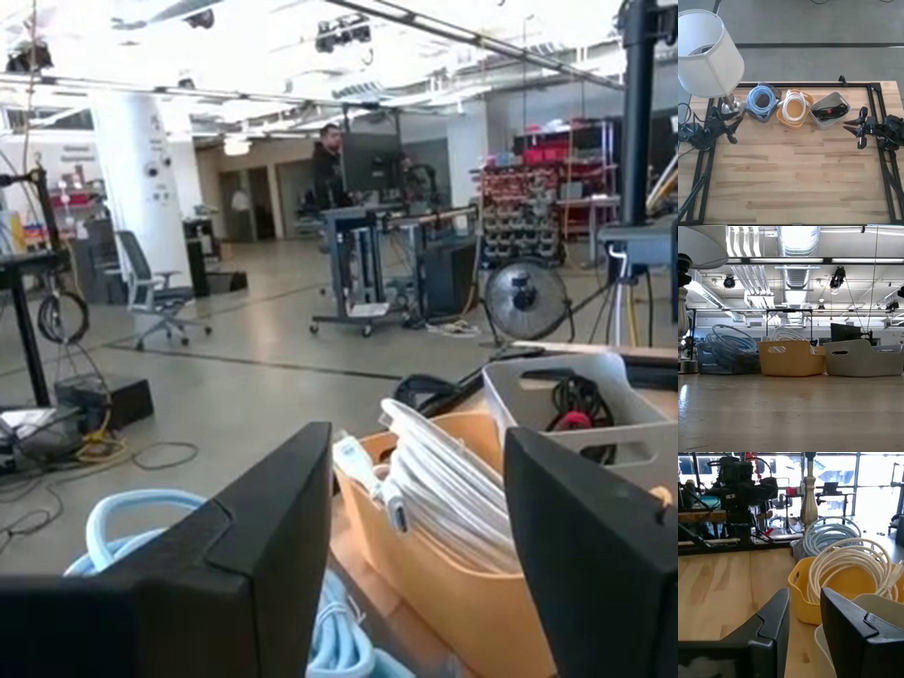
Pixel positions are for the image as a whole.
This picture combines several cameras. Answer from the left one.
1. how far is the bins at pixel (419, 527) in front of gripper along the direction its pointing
0.208m
